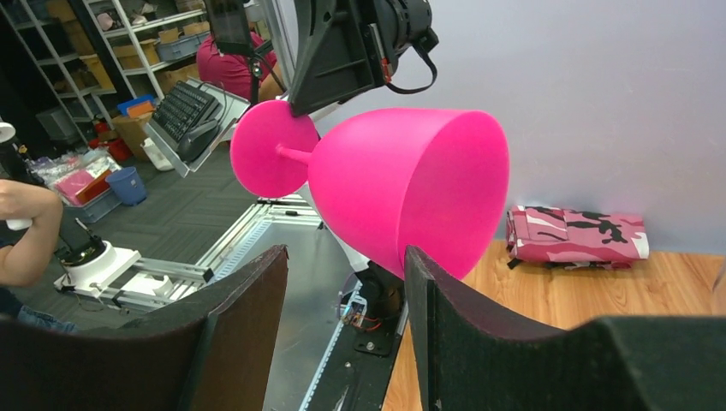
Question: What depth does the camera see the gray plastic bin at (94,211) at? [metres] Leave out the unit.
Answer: 3.051

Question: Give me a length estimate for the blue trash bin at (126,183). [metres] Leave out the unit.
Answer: 0.324

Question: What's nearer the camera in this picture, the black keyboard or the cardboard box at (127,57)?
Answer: black keyboard

